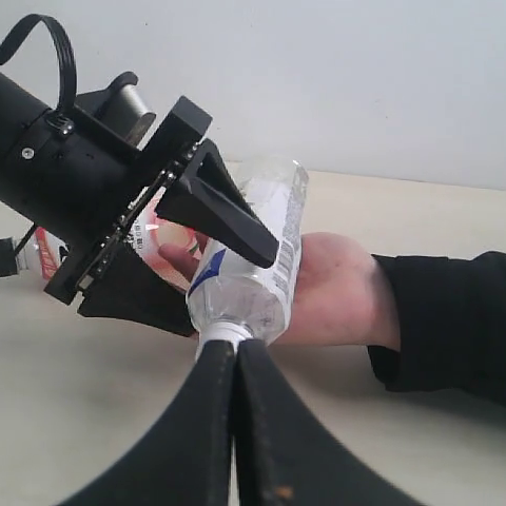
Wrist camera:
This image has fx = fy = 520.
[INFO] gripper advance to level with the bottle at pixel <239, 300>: 9.2 cm
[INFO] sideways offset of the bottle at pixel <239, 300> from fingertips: right 0.3 cm
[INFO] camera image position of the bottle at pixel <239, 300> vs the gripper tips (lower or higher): higher
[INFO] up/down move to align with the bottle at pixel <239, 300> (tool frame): down 2.8 cm
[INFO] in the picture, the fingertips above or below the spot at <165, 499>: above
